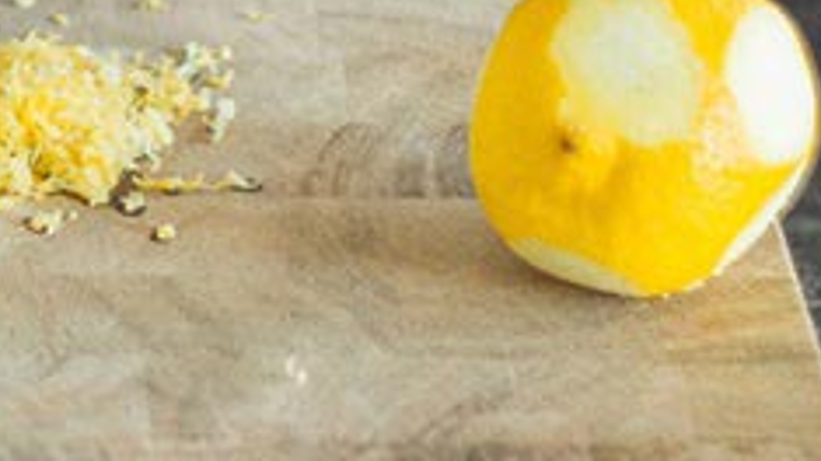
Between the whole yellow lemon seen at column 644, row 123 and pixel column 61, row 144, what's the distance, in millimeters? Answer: approximately 122 mm
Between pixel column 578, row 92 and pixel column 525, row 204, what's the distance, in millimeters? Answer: approximately 25 mm
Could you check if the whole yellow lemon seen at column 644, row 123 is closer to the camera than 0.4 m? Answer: no
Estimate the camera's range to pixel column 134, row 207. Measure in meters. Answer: approximately 0.885 m
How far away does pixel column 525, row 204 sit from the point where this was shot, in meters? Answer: approximately 0.853 m
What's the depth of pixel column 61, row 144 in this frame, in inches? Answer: approximately 35.2 in
